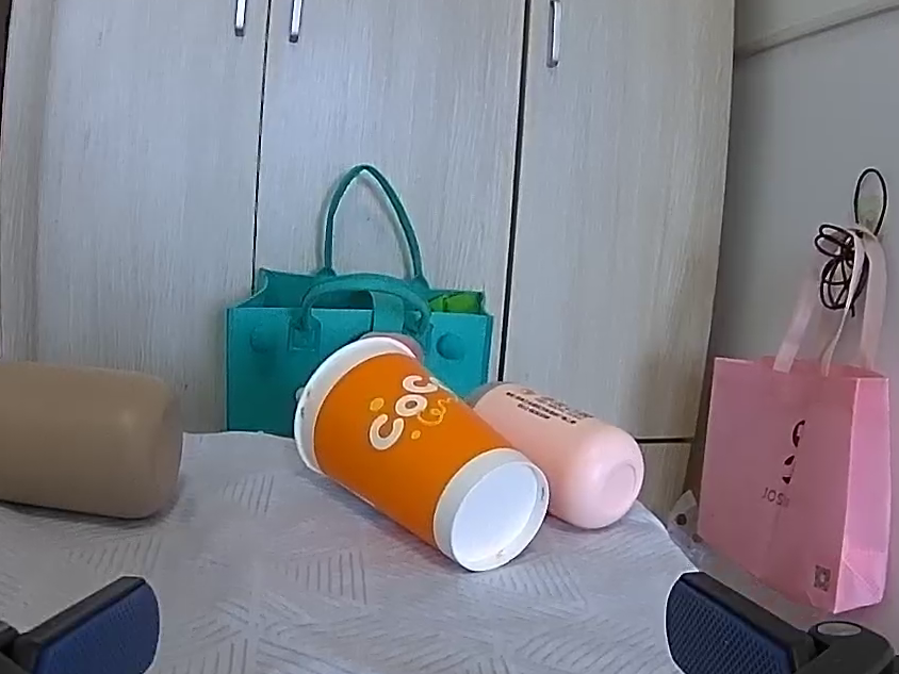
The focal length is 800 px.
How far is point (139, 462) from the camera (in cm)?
36.2
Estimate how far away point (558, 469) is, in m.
0.416
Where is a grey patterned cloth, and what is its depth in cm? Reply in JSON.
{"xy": [331, 663], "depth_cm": 28.1}
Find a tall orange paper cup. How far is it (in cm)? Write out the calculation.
Pixel: (373, 423)
Edge pixels: (375, 507), (469, 407)
Apparent size = √((469 − 375)² + (507 − 407)²) = 137 px
True size ≈ 6.8 cm
Depth = focal length × true size / apparent size = 800 × 6.8 / 137 = 39.7 cm
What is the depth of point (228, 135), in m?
0.957
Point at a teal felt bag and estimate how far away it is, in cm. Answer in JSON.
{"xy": [295, 317], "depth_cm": 83.5}
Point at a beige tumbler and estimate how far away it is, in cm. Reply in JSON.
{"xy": [47, 437], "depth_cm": 35.6}
